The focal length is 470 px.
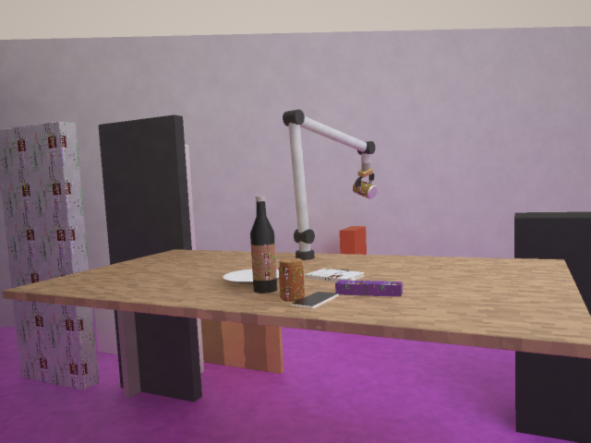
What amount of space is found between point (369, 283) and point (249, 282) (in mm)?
421

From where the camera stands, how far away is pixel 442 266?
68.90 inches

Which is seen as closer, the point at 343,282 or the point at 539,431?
the point at 343,282

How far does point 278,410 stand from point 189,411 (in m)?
0.473

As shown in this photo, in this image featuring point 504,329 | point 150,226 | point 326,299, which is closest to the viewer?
point 504,329

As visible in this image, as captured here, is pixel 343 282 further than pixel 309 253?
No

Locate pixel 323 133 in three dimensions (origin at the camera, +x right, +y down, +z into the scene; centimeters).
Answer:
(12.4, -38.8, 208.8)

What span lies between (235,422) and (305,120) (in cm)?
152.1

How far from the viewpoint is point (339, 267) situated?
182.9 centimetres

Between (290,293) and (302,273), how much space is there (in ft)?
0.214

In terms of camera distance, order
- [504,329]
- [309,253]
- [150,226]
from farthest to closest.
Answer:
[150,226]
[309,253]
[504,329]

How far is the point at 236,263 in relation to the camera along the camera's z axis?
2.022 metres

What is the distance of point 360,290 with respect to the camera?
1.381m

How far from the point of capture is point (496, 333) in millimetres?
1010

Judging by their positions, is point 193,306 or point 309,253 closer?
point 193,306

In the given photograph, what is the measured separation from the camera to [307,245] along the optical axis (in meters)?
2.036

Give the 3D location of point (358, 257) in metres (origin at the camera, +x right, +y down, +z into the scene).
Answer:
(0.269, 0.155, 2.012)

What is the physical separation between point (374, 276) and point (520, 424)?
3.821ft

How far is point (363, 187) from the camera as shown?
94.47 inches

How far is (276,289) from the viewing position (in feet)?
4.900

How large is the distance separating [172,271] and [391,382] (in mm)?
1525

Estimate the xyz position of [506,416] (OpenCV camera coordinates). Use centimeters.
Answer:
(102.5, 94.8, 230.1)

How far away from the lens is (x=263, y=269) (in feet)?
4.795
